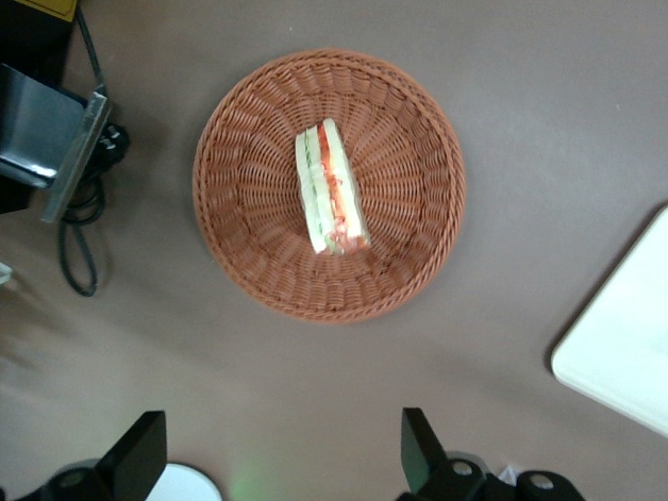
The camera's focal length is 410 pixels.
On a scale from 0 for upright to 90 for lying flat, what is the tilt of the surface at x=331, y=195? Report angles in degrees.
50°

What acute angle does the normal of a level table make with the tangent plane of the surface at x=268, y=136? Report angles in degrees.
89°

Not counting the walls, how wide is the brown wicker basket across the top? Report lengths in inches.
11 in

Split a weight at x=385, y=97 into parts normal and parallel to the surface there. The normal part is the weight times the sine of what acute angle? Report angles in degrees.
28°

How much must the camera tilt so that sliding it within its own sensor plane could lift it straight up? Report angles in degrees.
74°

